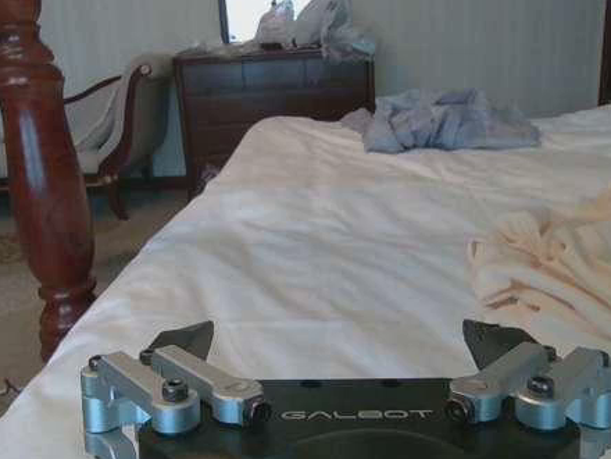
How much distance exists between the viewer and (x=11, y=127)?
69.7cm

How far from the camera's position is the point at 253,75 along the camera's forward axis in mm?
3099

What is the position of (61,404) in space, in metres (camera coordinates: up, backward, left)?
(-0.111, -0.353, 0.155)

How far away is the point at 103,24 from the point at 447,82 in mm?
2269

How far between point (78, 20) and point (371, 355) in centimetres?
370.4

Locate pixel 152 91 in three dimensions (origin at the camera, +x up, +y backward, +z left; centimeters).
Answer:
(78.3, -307.3, 86.7)

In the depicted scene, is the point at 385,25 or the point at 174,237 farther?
the point at 385,25

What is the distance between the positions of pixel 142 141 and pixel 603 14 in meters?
3.002

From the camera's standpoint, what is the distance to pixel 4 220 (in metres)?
3.172

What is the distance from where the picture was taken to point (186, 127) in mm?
3187

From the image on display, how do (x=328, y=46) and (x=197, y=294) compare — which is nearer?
(x=197, y=294)

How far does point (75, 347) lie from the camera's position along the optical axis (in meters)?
0.423

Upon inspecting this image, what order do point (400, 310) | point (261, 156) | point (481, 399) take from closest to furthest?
point (481, 399) < point (400, 310) < point (261, 156)

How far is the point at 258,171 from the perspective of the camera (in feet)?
3.278

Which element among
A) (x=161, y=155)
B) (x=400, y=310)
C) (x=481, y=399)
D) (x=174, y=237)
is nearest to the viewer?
(x=481, y=399)

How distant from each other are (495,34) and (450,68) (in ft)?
1.157

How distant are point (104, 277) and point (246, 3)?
2.023 metres

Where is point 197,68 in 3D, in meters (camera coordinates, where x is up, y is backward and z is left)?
(0.913, -3.083, 0.610)

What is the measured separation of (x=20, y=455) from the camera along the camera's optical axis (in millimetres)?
314

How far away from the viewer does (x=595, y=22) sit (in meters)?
3.446

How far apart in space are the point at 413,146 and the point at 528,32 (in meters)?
2.802

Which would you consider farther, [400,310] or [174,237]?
[174,237]

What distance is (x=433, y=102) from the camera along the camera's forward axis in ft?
4.350
